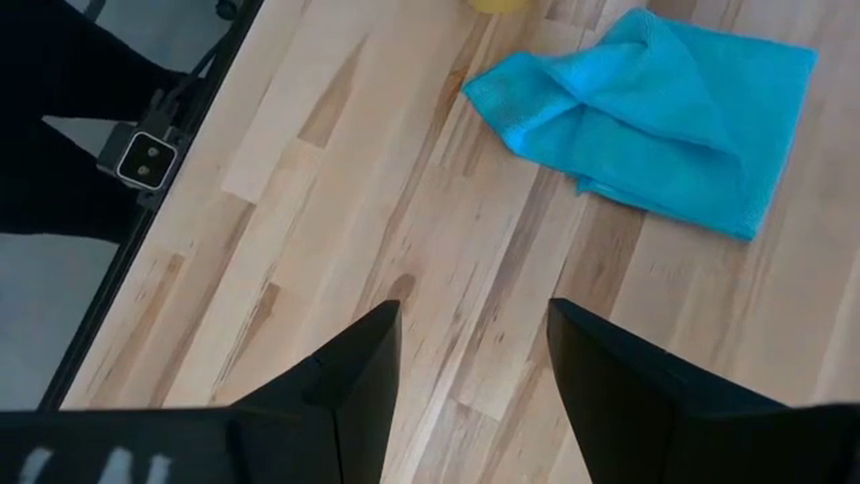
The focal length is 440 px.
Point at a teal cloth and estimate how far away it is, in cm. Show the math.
Position in the image: (659, 113)
Edges: (501, 62), (789, 148)
Apparent span = sqrt((789 - 501)**2 + (148 - 62)**2) = 301 px
Real span ~ 22.0 cm
Distance = focal length * real span / apparent span = 440 * 22.0 / 301 = 32.2 cm
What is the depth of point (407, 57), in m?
0.39
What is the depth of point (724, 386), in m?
0.06
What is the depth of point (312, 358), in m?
0.07
